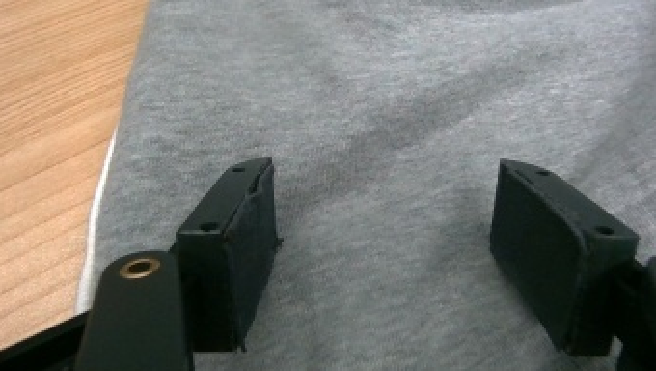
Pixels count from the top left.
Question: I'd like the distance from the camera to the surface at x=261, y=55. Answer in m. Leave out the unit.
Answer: 0.117

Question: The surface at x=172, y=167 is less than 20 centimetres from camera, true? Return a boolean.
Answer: True

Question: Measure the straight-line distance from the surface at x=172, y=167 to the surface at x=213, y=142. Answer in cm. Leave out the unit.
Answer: 1.1

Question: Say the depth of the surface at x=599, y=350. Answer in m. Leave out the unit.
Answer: 0.068

